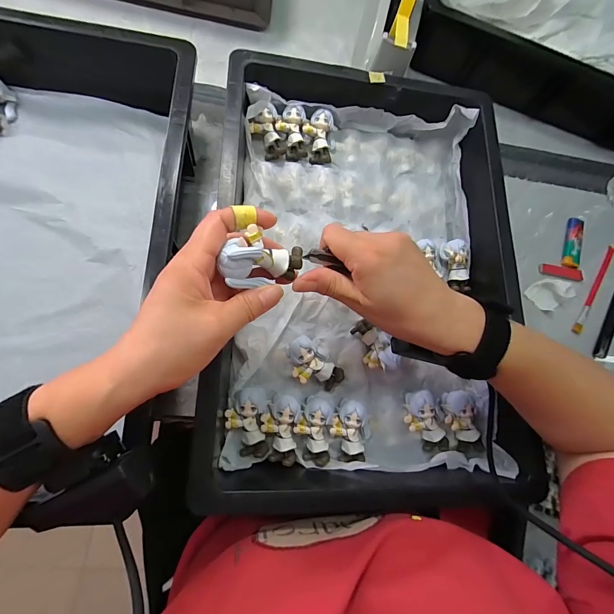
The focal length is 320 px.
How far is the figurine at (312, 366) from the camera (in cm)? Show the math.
Edge pixels: (289, 345), (334, 387)
Physical size ≈ 6.3 cm
Apparent size = √((334 - 289)² + (387 - 345)²) = 62 px
Distance = focal length · physical size / apparent size = 320 · 6.3 / 62 = 32.5 cm
